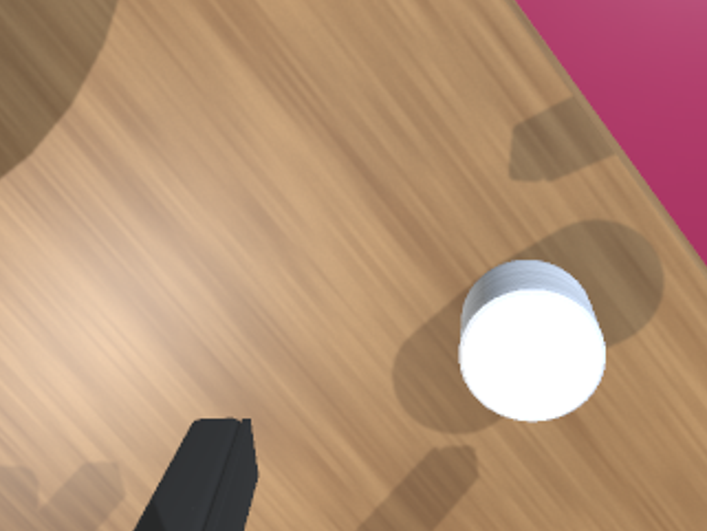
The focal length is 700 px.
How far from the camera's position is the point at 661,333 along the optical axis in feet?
0.563

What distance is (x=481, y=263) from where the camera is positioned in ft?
0.570

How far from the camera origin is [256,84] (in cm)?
16.9

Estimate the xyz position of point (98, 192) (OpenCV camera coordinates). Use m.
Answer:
(-0.065, -0.019, 0.186)

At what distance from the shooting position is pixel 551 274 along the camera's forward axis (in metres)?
0.162

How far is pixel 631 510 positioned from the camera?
0.190 metres

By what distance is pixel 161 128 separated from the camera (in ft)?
0.580

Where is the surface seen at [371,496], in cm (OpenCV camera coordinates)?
(0.5, 6.5, 20.3)

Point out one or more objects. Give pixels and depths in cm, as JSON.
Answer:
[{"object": "cylinder", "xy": [529, 342], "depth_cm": 15.5}]

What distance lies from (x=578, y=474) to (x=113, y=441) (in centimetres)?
13.1

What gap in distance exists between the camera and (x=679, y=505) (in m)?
0.187

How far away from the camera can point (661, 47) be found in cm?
83.4
